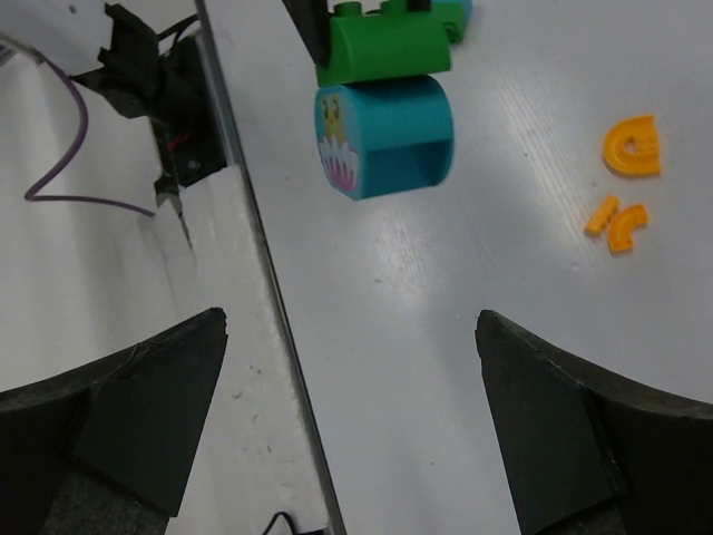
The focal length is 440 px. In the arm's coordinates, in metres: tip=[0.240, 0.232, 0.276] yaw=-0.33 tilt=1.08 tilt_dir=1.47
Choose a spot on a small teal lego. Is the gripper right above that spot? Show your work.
Small teal lego: at (384, 133)
Where the gripper would land: (478, 328)
Gap right in the picture ≈ 0.020 m (as if seen from straight overhead; perspective puts the point's pixel left of the landing spot)
Gap up in the picture ≈ 0.055 m
Picture right, in the arm's axes = (cos(yaw), sin(yaw)) = (cos(-0.33), sin(-0.33)) = (0.946, -0.324)
Picture up, in the arm's axes = (-sin(yaw), cos(yaw)) = (0.324, 0.946)
Move = gap right * picture right + gap up * picture up = 0.020 * (0.946, -0.324) + 0.055 * (0.324, 0.946) = (0.037, 0.046) m
Goal = tip + move = (0.240, 0.232) + (0.037, 0.046) = (0.277, 0.278) m
Length of the move = sqrt(0.037^2 + 0.046^2) = 0.059 m
Lined up (within 0.02 m)? 0.059 >= 0.02, so no
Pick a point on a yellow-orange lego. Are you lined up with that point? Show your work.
Yellow-orange lego: at (607, 208)
Where the gripper would land: (478, 328)
Gap right in the picture ≈ 0.109 m
Gap up in the picture ≈ 0.095 m
Picture right, in the arm's axes = (cos(yaw), sin(yaw)) = (cos(-0.33), sin(-0.33)) = (0.946, -0.324)
Picture up, in the arm's axes = (-sin(yaw), cos(yaw)) = (0.324, 0.946)
Move = gap right * picture right + gap up * picture up = 0.109 * (0.946, -0.324) + 0.095 * (0.324, 0.946) = (0.134, 0.055) m
Goal = tip + move = (0.240, 0.232) + (0.134, 0.055) = (0.374, 0.287) m
Length of the move = sqrt(0.134^2 + 0.055^2) = 0.145 m
Lined up (within 0.02 m)? 0.145 >= 0.02, so no
